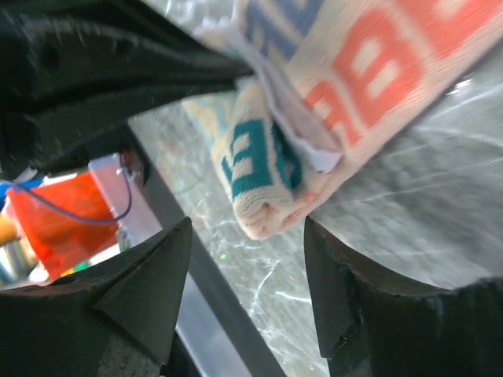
Quick one: lateral offset from the jaws to the towel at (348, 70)?
1.9 inches right
Measured only along the gripper's pointing direction, how far away from the fingertips is the towel?
2.1 inches
